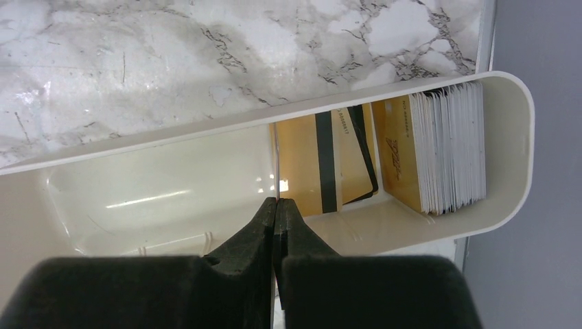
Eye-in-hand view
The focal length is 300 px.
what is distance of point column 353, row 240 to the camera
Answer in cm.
20.5 cm
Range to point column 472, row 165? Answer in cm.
20.5 cm
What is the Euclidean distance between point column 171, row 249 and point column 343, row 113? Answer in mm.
181 mm
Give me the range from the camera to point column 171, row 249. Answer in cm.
24.9 cm
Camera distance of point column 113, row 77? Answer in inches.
8.3 in
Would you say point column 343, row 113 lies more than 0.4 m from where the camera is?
no
